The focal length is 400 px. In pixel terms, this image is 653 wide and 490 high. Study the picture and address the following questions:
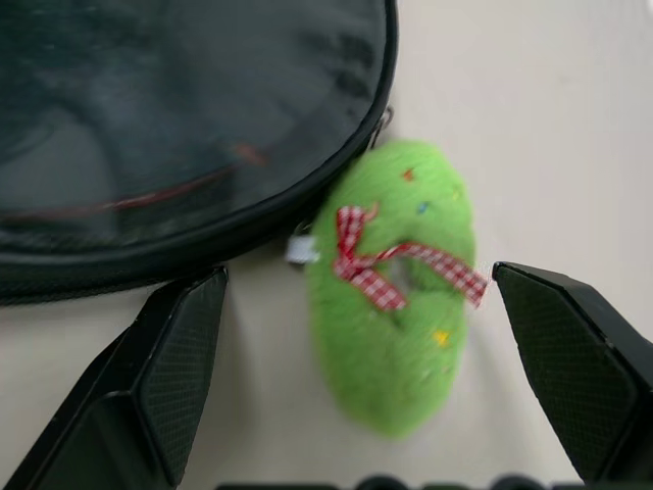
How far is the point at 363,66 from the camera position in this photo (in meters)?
0.122

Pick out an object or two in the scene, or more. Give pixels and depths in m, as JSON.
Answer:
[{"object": "fuzzy green tag", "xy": [398, 281], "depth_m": 0.104}]

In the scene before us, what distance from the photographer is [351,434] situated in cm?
10.8

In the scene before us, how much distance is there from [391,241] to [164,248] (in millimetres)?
56

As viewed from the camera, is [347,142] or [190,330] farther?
[347,142]

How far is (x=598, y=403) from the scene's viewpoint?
0.216 ft

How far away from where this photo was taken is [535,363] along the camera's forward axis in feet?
0.282

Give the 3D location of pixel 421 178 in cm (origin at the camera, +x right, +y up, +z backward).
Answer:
(2.8, 1.8, -11.1)

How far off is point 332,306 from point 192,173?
4.6 centimetres

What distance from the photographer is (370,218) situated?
4.15 inches

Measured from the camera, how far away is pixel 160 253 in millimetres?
83

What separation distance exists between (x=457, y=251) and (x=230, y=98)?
73 mm

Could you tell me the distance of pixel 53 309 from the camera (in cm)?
8.5

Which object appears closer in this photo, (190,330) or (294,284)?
(190,330)

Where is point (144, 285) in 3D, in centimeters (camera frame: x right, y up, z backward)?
(-3.9, -0.9, -8.8)

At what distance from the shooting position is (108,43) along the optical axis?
0.096 meters
